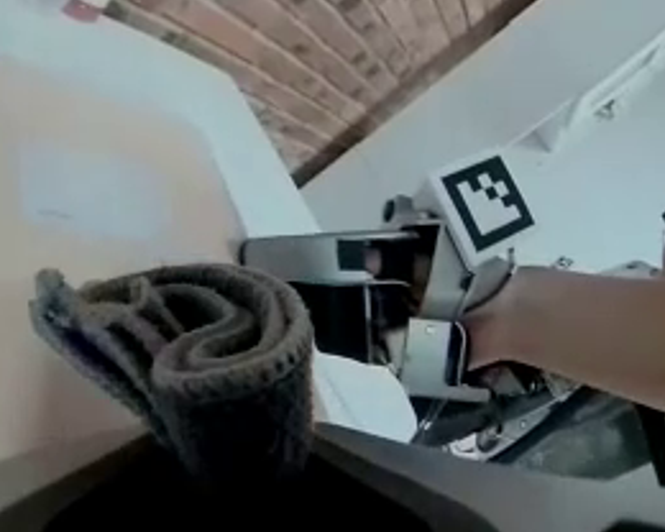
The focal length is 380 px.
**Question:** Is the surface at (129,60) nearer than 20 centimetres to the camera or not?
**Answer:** No

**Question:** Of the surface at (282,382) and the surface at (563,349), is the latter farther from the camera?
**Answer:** Yes

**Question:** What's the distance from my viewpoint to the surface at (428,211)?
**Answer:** 25.8 centimetres

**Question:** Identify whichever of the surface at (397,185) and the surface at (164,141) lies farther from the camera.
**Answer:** The surface at (397,185)

